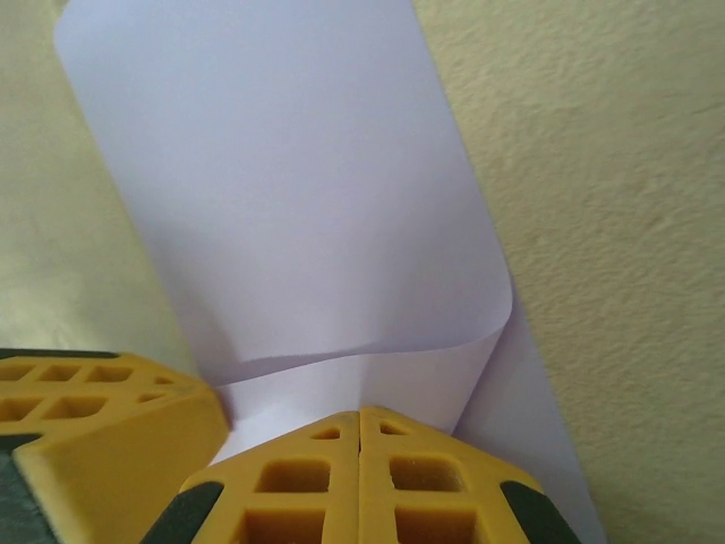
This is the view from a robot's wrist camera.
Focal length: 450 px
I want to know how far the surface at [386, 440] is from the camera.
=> I'd say 0.076 meters.
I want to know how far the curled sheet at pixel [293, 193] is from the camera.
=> I'd say 0.091 meters.
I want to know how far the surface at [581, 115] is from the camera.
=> I'd say 0.056 meters.
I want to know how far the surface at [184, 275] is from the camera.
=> I'd say 0.126 meters.
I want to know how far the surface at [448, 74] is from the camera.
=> I'd say 0.065 meters.
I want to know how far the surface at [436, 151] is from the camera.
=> I'd say 0.070 meters.
